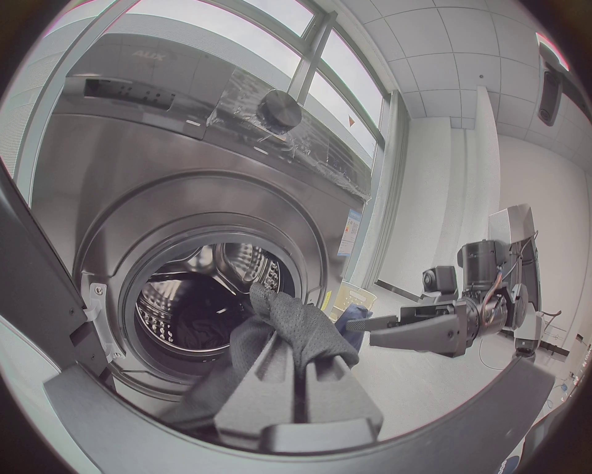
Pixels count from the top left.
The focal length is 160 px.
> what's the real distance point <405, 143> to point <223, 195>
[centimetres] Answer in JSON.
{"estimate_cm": 292.8}
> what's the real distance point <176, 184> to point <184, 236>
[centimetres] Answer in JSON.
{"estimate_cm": 6.1}
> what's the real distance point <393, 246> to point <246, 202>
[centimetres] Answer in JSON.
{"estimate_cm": 253.2}
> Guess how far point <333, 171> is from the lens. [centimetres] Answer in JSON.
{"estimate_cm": 26.9}
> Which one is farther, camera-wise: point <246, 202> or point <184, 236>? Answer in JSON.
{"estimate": "point <246, 202>"}
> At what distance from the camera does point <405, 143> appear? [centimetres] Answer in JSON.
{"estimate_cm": 200.3}
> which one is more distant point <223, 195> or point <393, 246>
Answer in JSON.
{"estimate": "point <393, 246>"}
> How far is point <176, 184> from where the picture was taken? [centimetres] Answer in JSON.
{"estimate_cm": 14.6}
